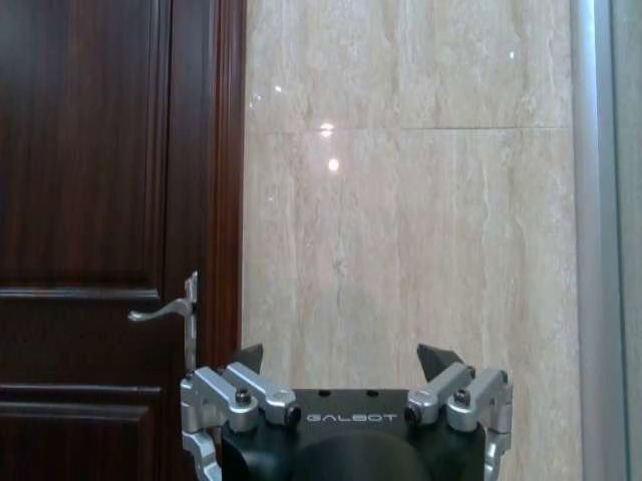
How much is the distance from the surface at (52, 383) to the surface at (230, 420)?
=> approx. 0.685 m
Next: depth of the surface at (163, 252) minus depth of the surface at (230, 420).
=> approx. 0.476 m
Depth check: which is nearer the camera, the surface at (22, 214) or the surface at (377, 135)?
=> the surface at (377, 135)
What depth would a depth sensor at the camera report for the surface at (52, 383)?
=> approx. 0.598 m
What's the distance between the surface at (363, 217) and the surface at (377, 135)?
=> approx. 0.096 m
depth from camera for the surface at (363, 217)
=> approx. 0.482 m
The surface at (365, 258) is how far from the camera?
=> approx. 0.478 m
